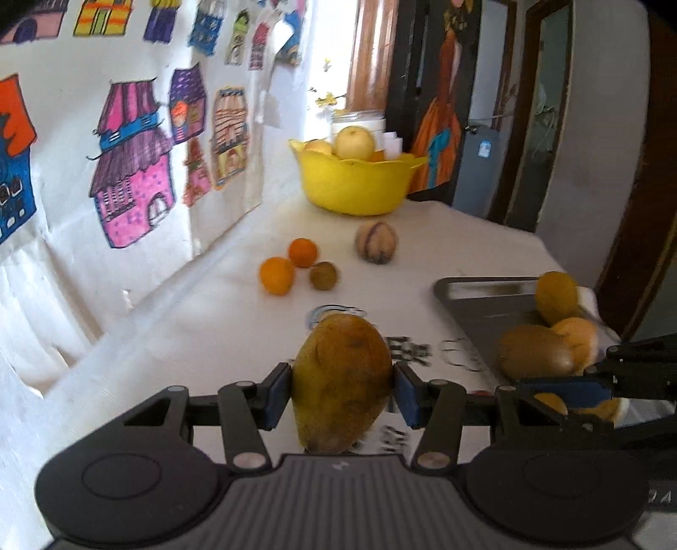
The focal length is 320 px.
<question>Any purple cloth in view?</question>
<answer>no</answer>
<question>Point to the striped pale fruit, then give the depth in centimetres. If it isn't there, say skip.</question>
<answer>(x=376, y=242), 33.6 centimeters</answer>
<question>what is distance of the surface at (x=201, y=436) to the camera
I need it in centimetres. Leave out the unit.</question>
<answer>15.1</answer>
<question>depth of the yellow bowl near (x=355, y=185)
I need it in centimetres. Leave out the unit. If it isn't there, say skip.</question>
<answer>40.9</answer>
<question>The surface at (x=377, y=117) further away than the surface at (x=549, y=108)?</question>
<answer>no</answer>
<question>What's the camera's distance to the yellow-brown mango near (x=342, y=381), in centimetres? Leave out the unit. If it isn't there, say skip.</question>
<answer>13.1</answer>
